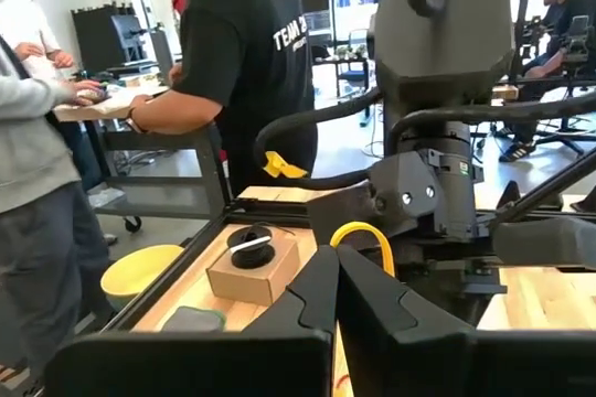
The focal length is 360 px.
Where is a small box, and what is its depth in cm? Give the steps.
Pixel: (254, 286)
Edge pixels: (213, 293), (298, 255)
Apparent span = √((298 - 213)² + (293 - 255)²) = 93 px
Real span ≈ 14.4 cm
Depth = focal length · real span / apparent span = 360 · 14.4 / 93 = 55.7 cm
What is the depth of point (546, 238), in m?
0.149
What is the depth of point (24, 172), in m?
0.950
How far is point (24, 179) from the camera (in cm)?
95.4
